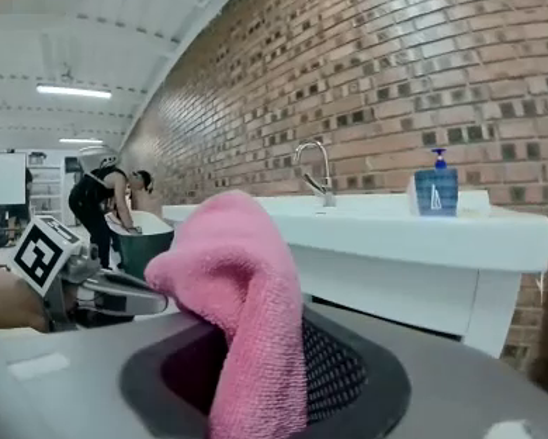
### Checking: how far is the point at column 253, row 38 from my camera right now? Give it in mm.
1047 mm

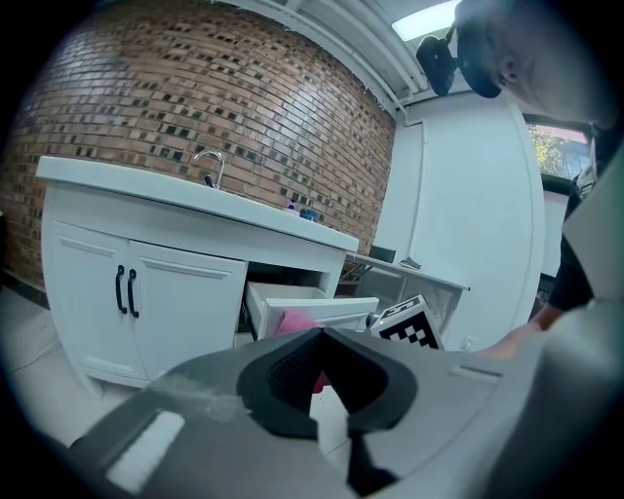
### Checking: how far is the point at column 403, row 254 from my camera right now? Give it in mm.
1162 mm

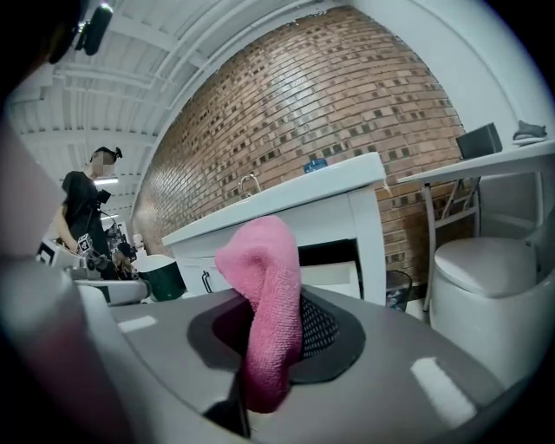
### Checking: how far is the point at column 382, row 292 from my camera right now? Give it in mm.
223 mm

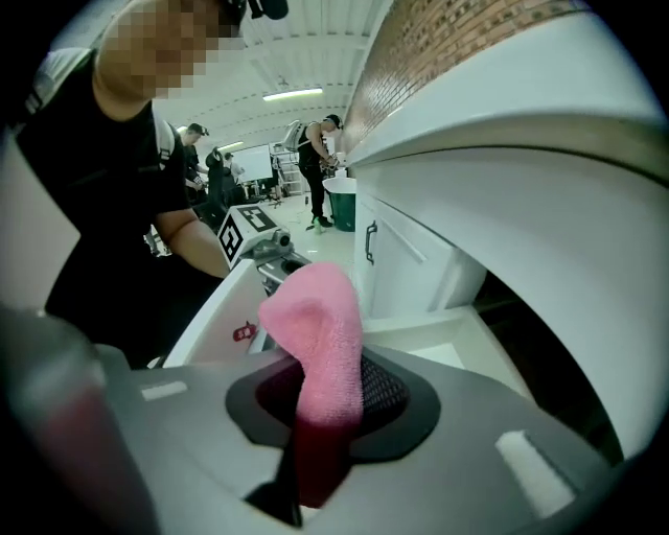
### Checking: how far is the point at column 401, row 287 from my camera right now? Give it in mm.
277 mm

